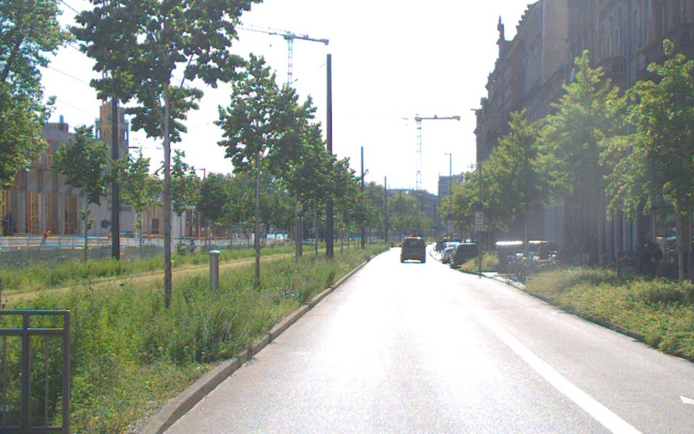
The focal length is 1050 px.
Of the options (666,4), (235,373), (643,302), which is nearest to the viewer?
(235,373)

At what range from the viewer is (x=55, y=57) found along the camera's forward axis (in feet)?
226

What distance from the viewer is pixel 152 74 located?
14.6 meters

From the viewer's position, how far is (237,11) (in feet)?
50.1

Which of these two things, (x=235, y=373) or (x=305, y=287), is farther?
(x=305, y=287)

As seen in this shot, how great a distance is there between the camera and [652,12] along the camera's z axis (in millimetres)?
44728

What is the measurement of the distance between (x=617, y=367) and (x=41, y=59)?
55565mm

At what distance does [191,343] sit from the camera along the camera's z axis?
12.3 meters

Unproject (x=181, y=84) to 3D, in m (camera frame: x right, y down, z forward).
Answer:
(-2.36, -1.80, 15.22)

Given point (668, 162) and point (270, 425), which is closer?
point (270, 425)

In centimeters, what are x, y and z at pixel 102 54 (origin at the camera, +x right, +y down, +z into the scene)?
(-324, -206, 1428)

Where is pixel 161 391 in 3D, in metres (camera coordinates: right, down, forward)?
(-1.75, 1.58, 10.09)

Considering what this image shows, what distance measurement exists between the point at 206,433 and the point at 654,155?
17.8 m

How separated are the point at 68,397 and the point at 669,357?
30.9 ft

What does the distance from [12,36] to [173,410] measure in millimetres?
55316

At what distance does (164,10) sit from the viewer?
48.0 feet

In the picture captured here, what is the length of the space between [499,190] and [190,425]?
47.1 meters

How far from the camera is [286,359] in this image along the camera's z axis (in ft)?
45.6

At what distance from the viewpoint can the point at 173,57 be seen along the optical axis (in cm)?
1514

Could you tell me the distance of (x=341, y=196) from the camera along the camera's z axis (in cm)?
5428

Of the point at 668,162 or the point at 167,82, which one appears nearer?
the point at 167,82

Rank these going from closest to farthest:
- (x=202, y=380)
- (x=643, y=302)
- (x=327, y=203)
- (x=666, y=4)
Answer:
(x=202, y=380) < (x=643, y=302) < (x=666, y=4) < (x=327, y=203)

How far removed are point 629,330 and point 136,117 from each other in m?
9.64
